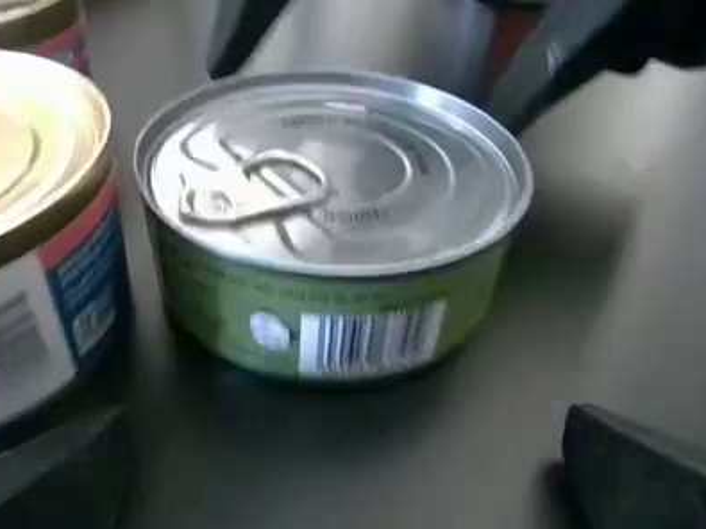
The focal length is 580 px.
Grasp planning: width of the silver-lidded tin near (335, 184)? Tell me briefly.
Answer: Side to side, the width of the silver-lidded tin near (335, 184) is about 6.8 centimeters.
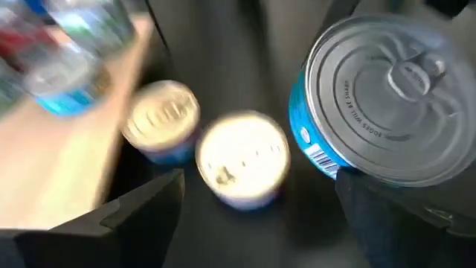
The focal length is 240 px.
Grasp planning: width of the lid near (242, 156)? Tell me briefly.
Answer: Side to side, the width of the lid near (242, 156) is about 8.4 centimeters.
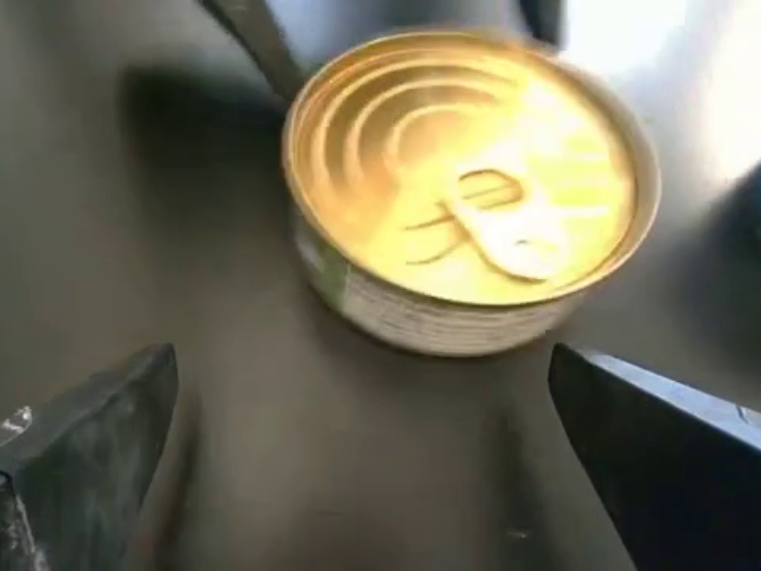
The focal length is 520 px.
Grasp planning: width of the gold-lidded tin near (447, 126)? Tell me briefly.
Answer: Side to side, the width of the gold-lidded tin near (447, 126) is about 8.6 centimeters.
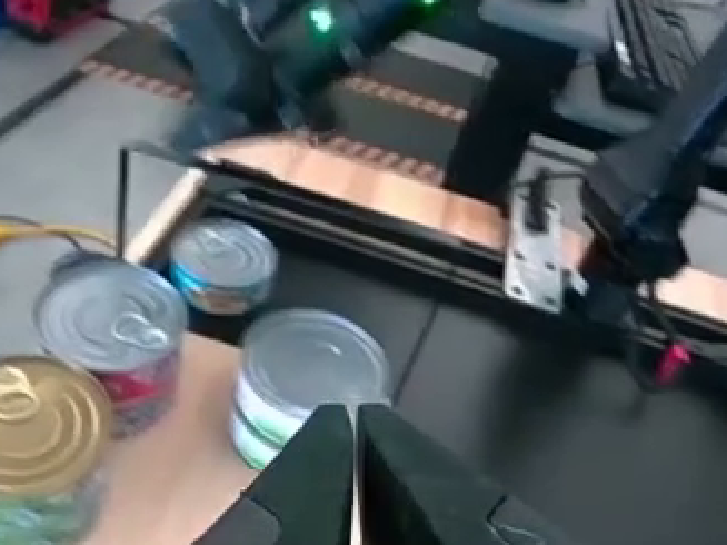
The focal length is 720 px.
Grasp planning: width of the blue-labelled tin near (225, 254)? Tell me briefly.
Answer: Side to side, the width of the blue-labelled tin near (225, 254) is about 8.4 centimeters.
